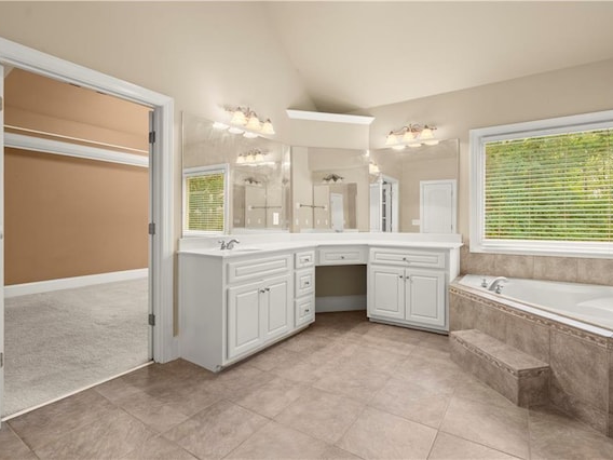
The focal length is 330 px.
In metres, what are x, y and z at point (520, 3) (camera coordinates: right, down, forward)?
(1.82, -1.91, 2.77)

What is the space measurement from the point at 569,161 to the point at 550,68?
908mm

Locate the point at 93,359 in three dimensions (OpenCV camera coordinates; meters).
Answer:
(-1.68, 1.02, 2.68)

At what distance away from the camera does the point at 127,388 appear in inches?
88.2

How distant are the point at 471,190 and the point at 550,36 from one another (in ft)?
4.95

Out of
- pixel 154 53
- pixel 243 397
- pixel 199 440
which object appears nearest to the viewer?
pixel 199 440

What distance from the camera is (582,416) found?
1.80m

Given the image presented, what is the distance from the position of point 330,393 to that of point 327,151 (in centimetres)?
279

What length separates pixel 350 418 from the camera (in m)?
1.86

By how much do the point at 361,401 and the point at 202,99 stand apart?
269cm

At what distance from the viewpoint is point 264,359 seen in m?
2.69

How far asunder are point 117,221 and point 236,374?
4.84m

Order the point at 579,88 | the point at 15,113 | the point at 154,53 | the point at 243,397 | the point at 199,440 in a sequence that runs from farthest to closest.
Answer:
the point at 15,113 → the point at 579,88 → the point at 154,53 → the point at 243,397 → the point at 199,440

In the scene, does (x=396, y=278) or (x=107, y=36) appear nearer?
(x=107, y=36)

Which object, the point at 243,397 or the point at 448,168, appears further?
the point at 448,168

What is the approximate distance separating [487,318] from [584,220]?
5.04 feet

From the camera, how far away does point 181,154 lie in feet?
9.15

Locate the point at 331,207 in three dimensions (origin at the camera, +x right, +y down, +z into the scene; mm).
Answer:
(313, -270, 4059)

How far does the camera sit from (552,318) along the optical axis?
205cm

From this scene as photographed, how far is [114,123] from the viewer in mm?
5574

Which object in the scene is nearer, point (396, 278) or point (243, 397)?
point (243, 397)

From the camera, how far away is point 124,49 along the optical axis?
2.38 meters

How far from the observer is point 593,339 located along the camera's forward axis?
5.81 feet
